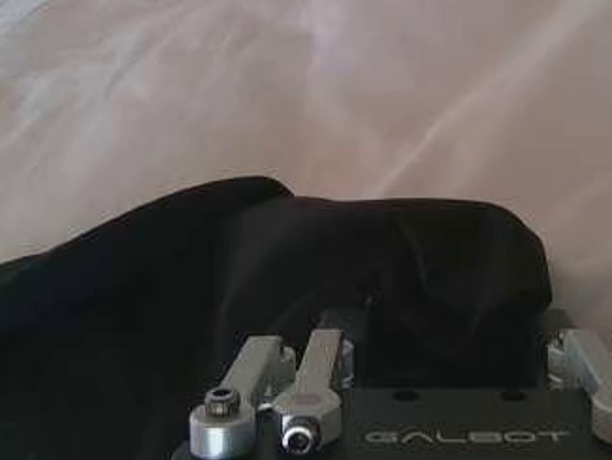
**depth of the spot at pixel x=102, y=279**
approx. 30.5 cm

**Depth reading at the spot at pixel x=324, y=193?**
approx. 33.9 cm

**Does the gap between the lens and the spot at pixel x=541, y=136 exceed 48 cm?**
no

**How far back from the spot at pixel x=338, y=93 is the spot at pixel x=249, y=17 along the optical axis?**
approx. 13.8 cm

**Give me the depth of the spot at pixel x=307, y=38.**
approx. 46.9 cm

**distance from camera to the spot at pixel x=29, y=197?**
approx. 45.8 cm

